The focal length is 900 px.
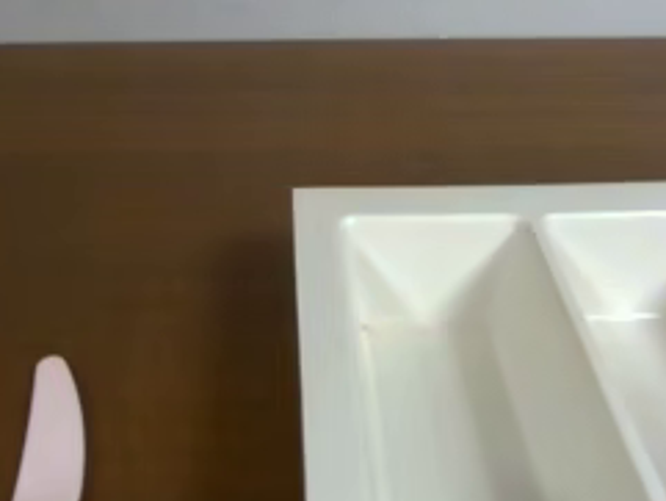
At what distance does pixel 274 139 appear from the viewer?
1.620 ft

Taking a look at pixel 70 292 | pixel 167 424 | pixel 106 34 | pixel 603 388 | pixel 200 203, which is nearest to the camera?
pixel 603 388

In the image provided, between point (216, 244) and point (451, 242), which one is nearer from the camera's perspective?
point (451, 242)

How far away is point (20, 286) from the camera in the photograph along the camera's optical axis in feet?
1.26

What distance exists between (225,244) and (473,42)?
0.912ft

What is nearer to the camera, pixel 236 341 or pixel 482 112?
pixel 236 341

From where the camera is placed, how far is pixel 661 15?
0.61 m

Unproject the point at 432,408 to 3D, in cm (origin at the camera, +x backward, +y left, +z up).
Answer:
(-34.3, -3.6, -5.7)

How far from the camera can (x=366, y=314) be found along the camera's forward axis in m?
0.37

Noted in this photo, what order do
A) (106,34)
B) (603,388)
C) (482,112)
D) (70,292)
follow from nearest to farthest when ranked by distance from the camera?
(603,388) < (70,292) < (482,112) < (106,34)

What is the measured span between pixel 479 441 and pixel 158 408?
0.380 ft

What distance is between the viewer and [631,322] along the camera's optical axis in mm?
380

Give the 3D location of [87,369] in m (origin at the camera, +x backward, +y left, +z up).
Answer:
(-0.346, 0.095, -0.045)

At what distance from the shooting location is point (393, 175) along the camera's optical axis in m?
0.47

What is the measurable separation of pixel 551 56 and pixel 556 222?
0.872 feet

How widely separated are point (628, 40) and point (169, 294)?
15.35 inches

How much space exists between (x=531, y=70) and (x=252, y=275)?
0.27 meters

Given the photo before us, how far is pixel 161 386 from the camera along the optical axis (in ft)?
1.12

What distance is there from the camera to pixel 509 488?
0.32 m

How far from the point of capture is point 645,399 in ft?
1.14

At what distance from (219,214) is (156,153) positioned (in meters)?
0.07

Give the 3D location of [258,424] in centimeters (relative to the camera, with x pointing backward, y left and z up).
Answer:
(-32.7, 2.7, -6.1)
